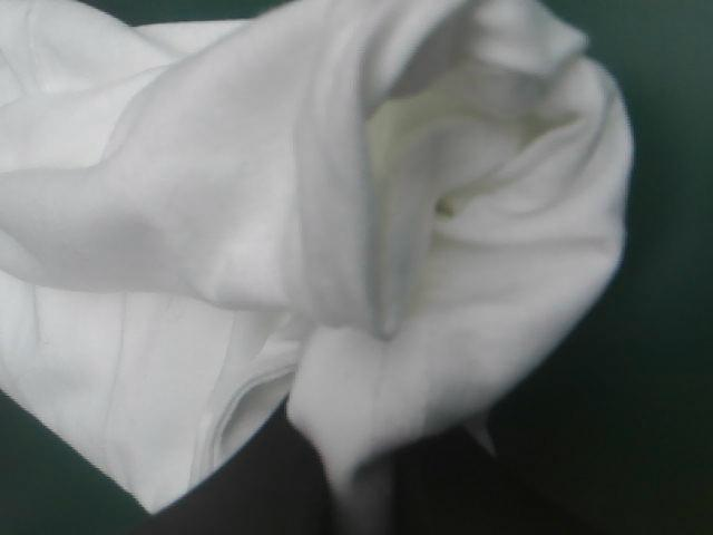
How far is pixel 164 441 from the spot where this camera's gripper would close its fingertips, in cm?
6.2

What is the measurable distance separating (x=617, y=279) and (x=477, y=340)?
3.1 cm

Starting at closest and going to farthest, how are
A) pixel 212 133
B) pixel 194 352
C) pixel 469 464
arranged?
pixel 469 464 → pixel 212 133 → pixel 194 352

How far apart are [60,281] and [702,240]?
16.2cm

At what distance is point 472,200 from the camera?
95mm

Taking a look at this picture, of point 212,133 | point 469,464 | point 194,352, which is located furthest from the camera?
point 194,352

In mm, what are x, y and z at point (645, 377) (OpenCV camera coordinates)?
(52, 24, 99)

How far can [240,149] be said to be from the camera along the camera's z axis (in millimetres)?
106

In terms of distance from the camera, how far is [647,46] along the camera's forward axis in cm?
9.2

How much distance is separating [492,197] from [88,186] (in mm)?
92

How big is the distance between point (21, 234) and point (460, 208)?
0.410 feet

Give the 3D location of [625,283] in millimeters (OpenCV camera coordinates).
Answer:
(48, 7, 99)

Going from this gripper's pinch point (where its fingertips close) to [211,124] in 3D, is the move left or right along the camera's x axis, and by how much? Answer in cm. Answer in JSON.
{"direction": "left", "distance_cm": 2.9}

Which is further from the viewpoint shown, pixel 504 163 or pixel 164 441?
pixel 164 441

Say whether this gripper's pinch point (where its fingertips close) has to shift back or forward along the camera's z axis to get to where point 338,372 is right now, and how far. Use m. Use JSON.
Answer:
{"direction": "back", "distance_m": 0.035}

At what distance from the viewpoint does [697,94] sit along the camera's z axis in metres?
0.089

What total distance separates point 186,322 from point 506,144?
0.096 meters

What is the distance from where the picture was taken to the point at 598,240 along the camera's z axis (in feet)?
0.296

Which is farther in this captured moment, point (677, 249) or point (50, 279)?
point (50, 279)

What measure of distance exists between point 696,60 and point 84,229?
0.132 metres

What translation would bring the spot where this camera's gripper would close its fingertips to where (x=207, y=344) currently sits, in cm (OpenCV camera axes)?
(-3.9, -0.6, 1.9)

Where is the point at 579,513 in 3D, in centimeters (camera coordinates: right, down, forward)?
(4.4, 5.3, 10.9)

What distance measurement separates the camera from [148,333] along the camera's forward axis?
6.11 inches

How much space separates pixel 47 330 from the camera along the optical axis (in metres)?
0.179

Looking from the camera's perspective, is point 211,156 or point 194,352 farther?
point 194,352

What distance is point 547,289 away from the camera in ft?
0.295

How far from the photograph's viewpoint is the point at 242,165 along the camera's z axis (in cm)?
10.7
